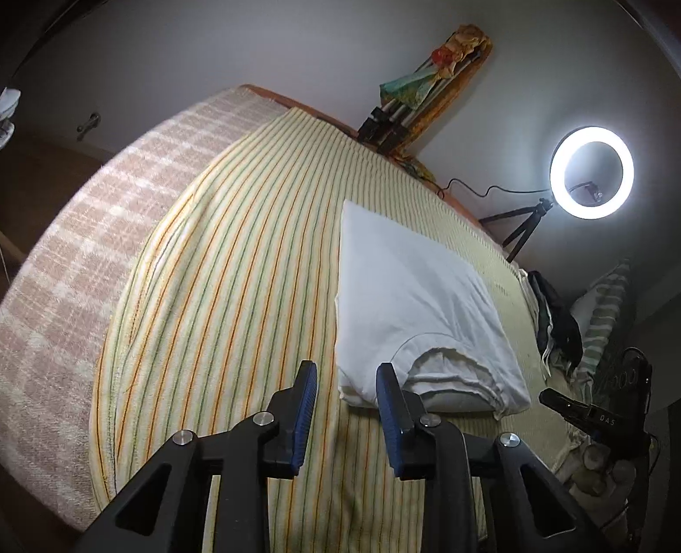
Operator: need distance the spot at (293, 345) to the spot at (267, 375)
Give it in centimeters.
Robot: The spot at (293, 345) and the spot at (267, 375) are 2.9 centimeters apart.
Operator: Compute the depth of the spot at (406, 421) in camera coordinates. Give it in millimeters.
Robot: In camera coordinates, the spot at (406, 421) has a depth of 74 millimeters.
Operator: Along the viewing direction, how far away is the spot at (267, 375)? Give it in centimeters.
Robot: In this image, the depth of the spot at (267, 375) is roughly 15.5 centimeters.
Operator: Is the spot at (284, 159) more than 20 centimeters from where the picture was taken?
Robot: Yes.
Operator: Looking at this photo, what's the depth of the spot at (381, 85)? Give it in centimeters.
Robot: From where the picture was taken, the spot at (381, 85) is about 37.1 centimeters away.
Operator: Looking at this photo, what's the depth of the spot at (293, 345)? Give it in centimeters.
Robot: Looking through the camera, the spot at (293, 345) is about 17.6 centimeters away.
